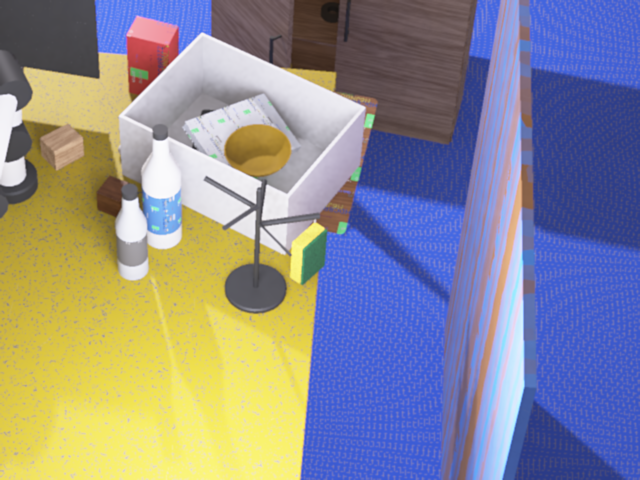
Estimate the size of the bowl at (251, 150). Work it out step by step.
True size ~ 13.5 cm
Endpoints: (224, 150), (291, 150)
Size in the image = 291 - 224 = 67 px
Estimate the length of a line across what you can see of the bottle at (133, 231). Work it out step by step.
True size ~ 5.7 cm
Endpoints: (116, 232), (146, 231)
Size in the image = sqrt((146 - 116)**2 + (232 - 231)**2) = 30 px
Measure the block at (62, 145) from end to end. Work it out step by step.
True size ~ 9.0 cm
Endpoints: (43, 156), (81, 136)
Size in the image = sqrt((81 - 43)**2 + (156 - 136)**2) = 43 px
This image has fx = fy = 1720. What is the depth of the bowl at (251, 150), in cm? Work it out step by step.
Depth = focal length * true size / size in the image = 1720 * 13.5 / 67 = 346.6 cm
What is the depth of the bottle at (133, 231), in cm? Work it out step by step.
Depth = focal length * true size / size in the image = 1720 * 5.7 / 30 = 326.8 cm
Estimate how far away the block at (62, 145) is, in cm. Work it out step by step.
Depth = focal length * true size / size in the image = 1720 * 9.0 / 43 = 360.0 cm
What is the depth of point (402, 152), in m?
4.907
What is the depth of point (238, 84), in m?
3.668
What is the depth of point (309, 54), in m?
5.074
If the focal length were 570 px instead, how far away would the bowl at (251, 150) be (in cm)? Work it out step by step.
Depth = focal length * true size / size in the image = 570 * 13.5 / 67 = 114.9 cm
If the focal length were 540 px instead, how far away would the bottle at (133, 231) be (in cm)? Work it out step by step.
Depth = focal length * true size / size in the image = 540 * 5.7 / 30 = 102.6 cm
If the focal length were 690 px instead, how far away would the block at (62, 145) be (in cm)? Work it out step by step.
Depth = focal length * true size / size in the image = 690 * 9.0 / 43 = 144.4 cm
